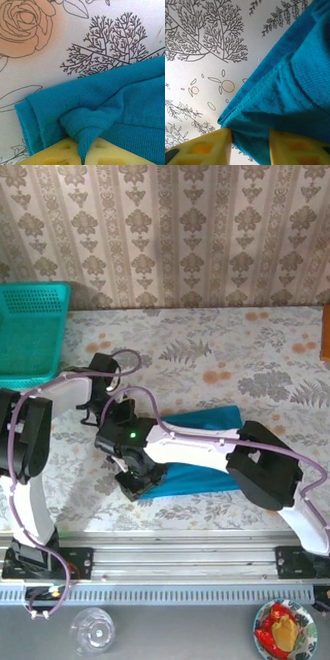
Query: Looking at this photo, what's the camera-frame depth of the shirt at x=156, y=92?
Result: 100 millimetres
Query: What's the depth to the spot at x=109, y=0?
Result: 76 millimetres
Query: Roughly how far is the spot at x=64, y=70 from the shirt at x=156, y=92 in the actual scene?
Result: 51 millimetres
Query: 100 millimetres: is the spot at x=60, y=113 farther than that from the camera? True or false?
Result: false
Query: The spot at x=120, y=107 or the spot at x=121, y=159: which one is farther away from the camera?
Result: the spot at x=120, y=107
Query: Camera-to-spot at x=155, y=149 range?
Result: 97 millimetres
